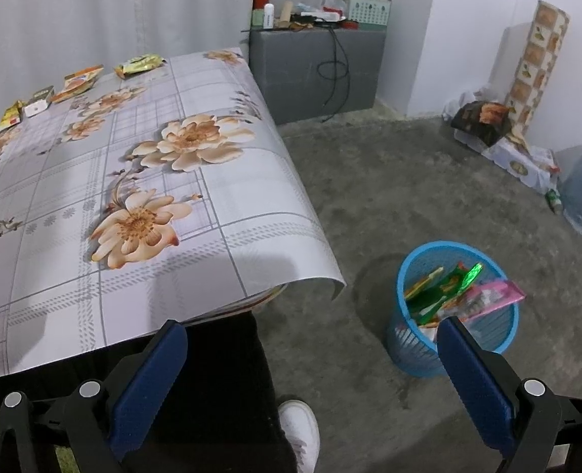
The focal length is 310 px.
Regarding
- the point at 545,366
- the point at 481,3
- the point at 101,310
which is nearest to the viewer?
the point at 101,310

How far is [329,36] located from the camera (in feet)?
3.342

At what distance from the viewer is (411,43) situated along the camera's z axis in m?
1.106

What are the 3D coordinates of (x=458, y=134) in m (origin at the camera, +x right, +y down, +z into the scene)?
(0.763, -0.472, 1.233)

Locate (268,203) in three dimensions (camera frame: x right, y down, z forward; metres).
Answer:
(-0.019, -0.028, 0.267)

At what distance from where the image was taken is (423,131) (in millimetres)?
1297

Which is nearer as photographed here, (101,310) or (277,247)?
(101,310)

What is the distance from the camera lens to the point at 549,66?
86.8 cm

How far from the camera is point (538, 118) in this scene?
1100 millimetres

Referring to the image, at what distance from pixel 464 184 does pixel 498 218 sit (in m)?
0.196

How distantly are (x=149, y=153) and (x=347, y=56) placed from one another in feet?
3.624

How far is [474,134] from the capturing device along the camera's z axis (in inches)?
44.38

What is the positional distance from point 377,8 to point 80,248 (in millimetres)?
1392

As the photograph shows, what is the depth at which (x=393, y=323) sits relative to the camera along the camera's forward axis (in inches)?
23.99

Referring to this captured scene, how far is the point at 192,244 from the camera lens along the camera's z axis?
0.224 m

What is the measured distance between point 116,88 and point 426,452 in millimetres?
970

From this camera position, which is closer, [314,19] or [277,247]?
[277,247]

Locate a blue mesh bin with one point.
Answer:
(454, 310)

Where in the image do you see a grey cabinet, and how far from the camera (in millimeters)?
(315,67), 1110 millimeters
